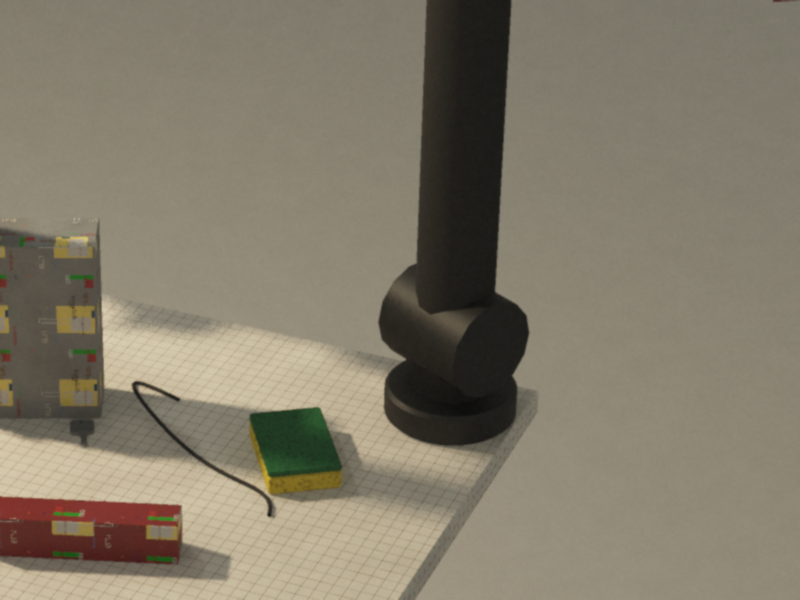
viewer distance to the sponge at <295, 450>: 2.63 m
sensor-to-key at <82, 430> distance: 2.69 m
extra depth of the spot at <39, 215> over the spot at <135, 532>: 2.55 m
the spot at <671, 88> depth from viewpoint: 5.61 m
